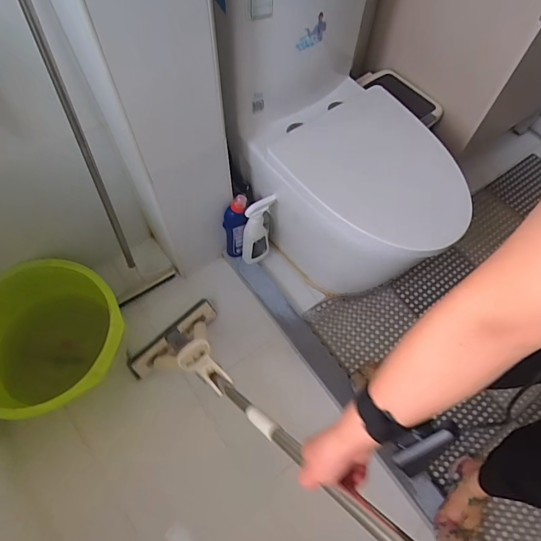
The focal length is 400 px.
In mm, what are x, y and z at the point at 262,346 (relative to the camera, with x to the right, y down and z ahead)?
(-26, 235, 1219)

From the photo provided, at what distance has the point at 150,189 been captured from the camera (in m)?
1.074

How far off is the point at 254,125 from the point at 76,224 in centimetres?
57.3

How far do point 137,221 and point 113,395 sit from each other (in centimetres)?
55.2

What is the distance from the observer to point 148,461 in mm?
1130

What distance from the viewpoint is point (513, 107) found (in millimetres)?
1220

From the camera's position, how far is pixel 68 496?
1050 millimetres

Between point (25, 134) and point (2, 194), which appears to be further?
point (2, 194)

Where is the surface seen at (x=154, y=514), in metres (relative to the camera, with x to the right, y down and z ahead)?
(-0.319, 0.672, 1.090)

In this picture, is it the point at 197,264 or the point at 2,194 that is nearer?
the point at 2,194

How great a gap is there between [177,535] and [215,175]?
976 millimetres

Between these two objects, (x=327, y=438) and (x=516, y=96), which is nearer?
(x=327, y=438)

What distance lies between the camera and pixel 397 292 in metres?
1.248

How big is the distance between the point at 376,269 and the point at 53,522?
1070 mm

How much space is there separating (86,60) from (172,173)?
321 millimetres

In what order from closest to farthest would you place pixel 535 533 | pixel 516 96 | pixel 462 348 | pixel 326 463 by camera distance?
pixel 462 348 < pixel 326 463 < pixel 535 533 < pixel 516 96

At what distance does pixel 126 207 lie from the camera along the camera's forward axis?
125.9cm

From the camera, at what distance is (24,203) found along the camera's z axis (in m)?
1.041

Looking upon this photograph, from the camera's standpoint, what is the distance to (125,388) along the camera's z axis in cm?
113.2

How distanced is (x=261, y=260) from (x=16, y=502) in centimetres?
92.0

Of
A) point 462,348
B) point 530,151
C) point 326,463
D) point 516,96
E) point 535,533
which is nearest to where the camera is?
point 462,348

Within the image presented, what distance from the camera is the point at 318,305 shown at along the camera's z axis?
1.250 metres

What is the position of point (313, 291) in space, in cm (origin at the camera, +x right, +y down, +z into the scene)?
(13.9, 6.7, 128.7)
